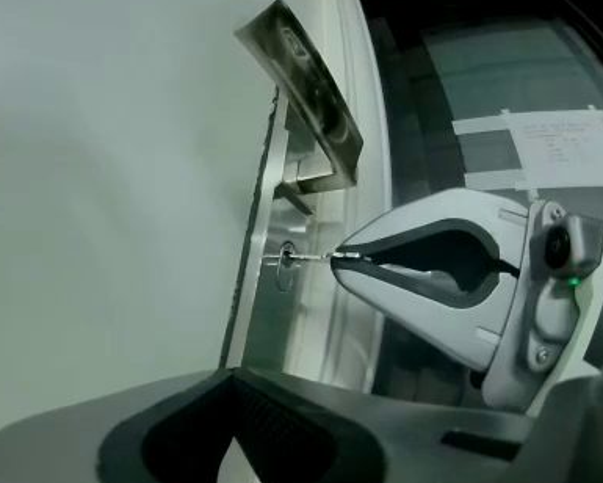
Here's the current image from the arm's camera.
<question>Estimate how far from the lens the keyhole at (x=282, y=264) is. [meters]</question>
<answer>0.174</answer>
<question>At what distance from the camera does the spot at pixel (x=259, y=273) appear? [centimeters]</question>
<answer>15.3</answer>
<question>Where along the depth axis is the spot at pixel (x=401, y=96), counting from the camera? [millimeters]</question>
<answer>629</answer>
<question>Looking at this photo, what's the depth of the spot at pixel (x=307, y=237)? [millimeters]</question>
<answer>208</answer>
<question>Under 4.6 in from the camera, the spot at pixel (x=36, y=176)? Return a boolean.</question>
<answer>true</answer>
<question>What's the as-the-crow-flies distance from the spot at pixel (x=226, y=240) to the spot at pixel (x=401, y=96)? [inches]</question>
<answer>28.4</answer>
